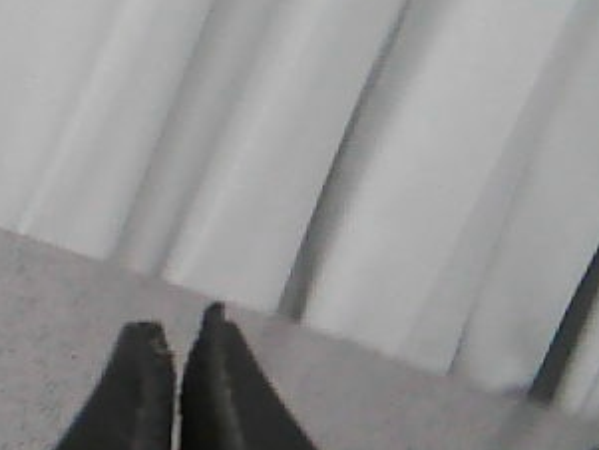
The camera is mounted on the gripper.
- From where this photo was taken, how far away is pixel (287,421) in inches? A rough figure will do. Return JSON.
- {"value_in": 4}
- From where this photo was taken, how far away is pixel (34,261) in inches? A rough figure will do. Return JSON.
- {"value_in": 24}
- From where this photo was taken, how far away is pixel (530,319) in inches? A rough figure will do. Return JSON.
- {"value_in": 33}
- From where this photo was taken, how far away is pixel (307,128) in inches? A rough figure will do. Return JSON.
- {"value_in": 27}
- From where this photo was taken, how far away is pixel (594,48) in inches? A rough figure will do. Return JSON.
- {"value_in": 30}
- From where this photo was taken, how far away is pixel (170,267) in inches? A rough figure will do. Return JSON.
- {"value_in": 27}
